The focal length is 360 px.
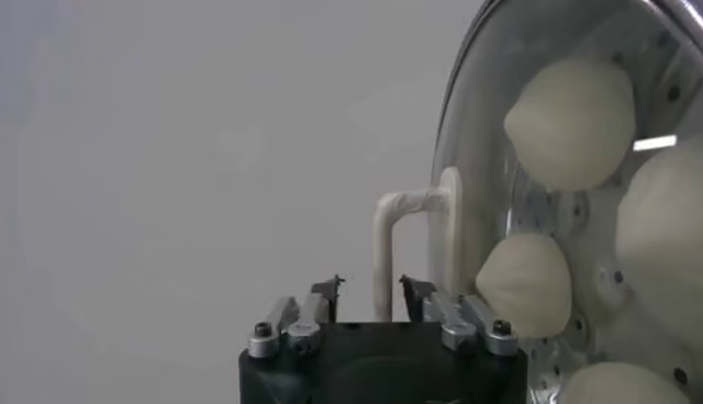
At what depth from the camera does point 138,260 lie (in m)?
0.495

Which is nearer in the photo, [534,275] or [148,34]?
[534,275]

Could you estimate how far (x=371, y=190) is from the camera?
1.680 feet

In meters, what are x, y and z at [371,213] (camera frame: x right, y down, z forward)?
(0.026, 0.014, 0.512)

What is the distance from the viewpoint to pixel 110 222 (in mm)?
496

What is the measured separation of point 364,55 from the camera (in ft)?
1.698

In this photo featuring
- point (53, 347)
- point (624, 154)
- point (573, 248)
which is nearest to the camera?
point (624, 154)

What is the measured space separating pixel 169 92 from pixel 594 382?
557 mm

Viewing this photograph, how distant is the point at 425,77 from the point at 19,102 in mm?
571

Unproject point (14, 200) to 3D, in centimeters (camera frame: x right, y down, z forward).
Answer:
(-47.0, -0.4, 49.7)

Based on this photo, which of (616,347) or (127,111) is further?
(127,111)

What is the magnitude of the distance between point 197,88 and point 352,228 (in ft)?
0.968

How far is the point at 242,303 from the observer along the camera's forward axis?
0.498 m

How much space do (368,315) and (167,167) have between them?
35.0cm

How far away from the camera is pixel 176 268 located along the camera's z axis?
0.496 metres

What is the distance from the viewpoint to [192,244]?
1.637ft

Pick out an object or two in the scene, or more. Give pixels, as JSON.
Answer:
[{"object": "handle", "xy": [381, 253]}, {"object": "glass cover", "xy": [467, 165]}]

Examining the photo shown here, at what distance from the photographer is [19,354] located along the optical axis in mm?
479
